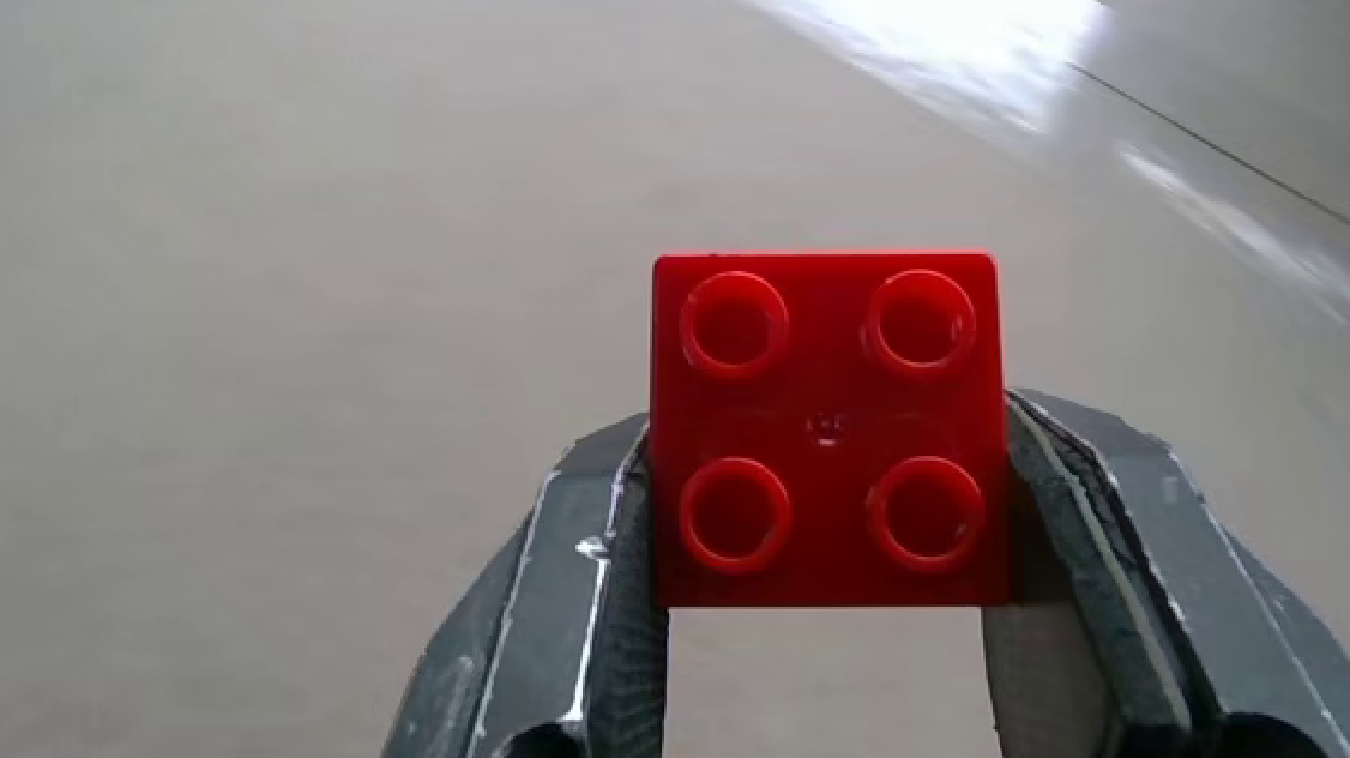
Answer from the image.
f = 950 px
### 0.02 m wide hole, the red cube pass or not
Nope

